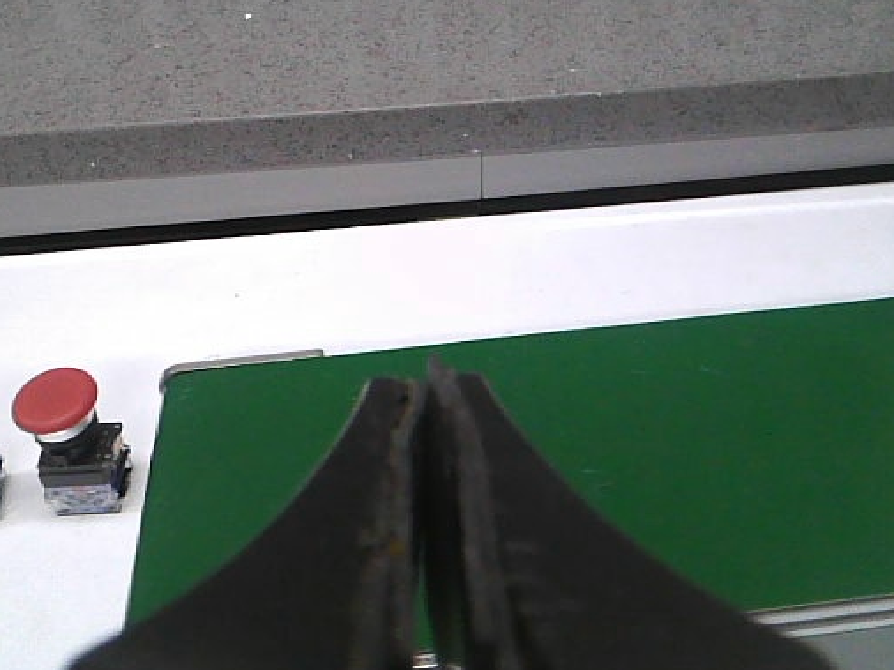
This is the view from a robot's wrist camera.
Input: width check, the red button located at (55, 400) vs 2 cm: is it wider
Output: yes
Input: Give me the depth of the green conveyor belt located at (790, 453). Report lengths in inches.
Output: 14.6 in
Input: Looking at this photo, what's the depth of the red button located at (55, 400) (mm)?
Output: 409 mm
